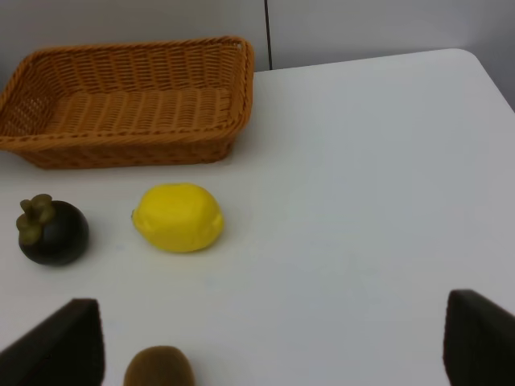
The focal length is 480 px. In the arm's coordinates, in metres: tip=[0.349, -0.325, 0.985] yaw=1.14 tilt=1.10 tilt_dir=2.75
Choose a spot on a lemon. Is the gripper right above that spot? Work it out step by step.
Lemon: at (178, 218)
Where the gripper would land: below the image
Offset right in the image ≈ -0.091 m
Offset up in the image ≈ 0.213 m
Image right, in the arm's axes = (cos(yaw), sin(yaw)) = (cos(1.14), sin(1.14)) = (0.418, 0.909)
Image up, in the arm's axes = (-sin(yaw), cos(yaw)) = (-0.909, 0.418)
Move = offset right × image right + offset up × image up = -0.091 × (0.418, 0.909) + 0.213 × (-0.909, 0.418) = (-0.232, 0.006) m
New position = tip + move = (0.349, -0.325) + (-0.232, 0.006) = (0.117, -0.319) m
Distance to move = √((-0.232)² + 0.006²) = 0.232 m
Lined up (within 0.02 m)? 0.232 ≥ 0.02, so no
